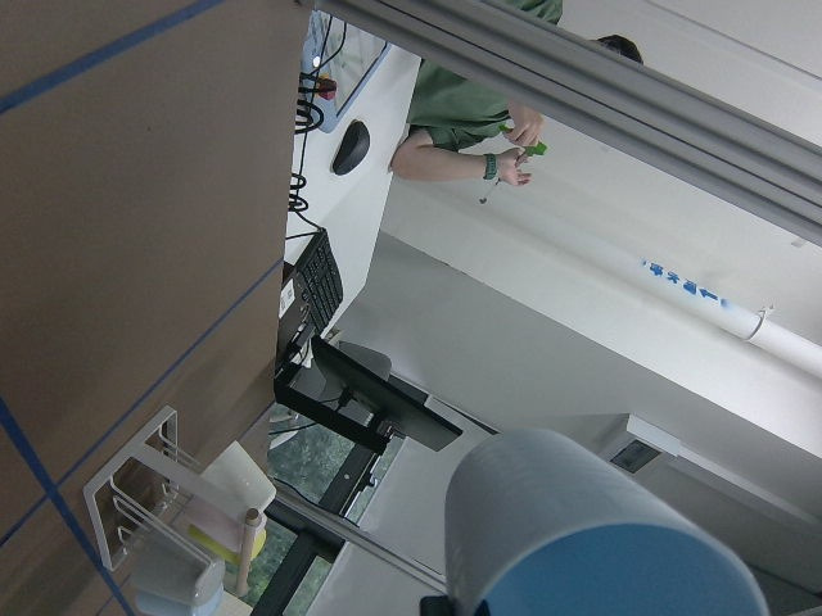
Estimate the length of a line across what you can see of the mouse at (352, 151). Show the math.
Real span: about 10.6 cm
Endpoints: (342, 175), (364, 123)
Span in the image = sqrt((364 - 342)^2 + (175 - 123)^2) = 56 px
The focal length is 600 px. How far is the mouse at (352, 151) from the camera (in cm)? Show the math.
Distance from the camera = focal length * real span / span in the image = 600 * 10.6 / 56 = 113.6 cm
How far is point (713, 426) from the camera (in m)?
2.410
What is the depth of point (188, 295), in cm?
63.7
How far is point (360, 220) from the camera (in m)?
1.480
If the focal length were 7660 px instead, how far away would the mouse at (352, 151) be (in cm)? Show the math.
Distance from the camera = focal length * real span / span in the image = 7660 * 10.6 / 56 = 1449.9 cm
